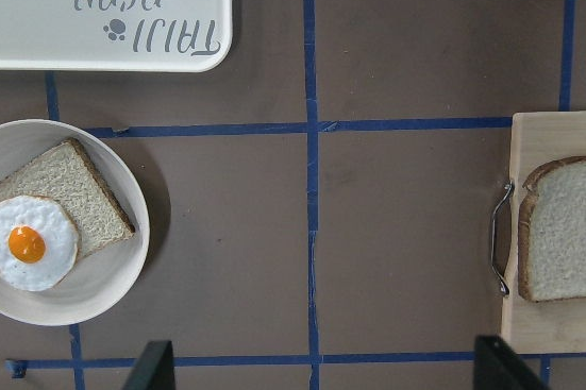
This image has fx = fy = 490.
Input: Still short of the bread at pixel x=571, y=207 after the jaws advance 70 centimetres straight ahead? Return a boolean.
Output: false
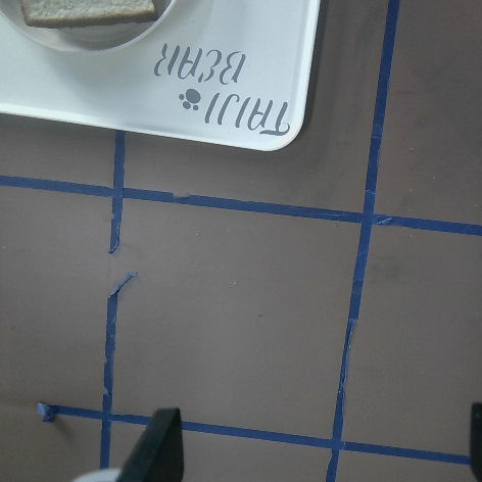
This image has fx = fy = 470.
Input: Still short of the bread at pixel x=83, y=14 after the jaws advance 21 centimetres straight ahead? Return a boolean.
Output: true
